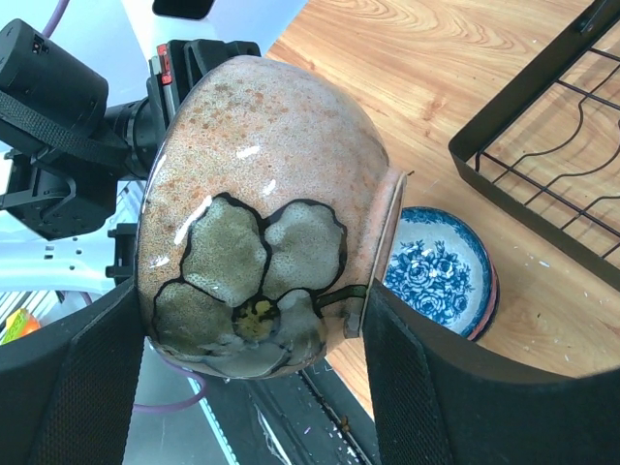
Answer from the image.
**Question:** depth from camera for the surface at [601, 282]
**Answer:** Estimated at 14.0 inches.

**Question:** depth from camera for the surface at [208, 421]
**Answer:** Estimated at 19.3 inches.

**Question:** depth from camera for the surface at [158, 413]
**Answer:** Estimated at 20.9 inches.

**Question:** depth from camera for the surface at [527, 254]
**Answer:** Estimated at 15.4 inches.

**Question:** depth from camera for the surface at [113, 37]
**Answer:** Estimated at 23.3 inches.

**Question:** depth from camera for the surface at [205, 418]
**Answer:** Estimated at 19.5 inches.

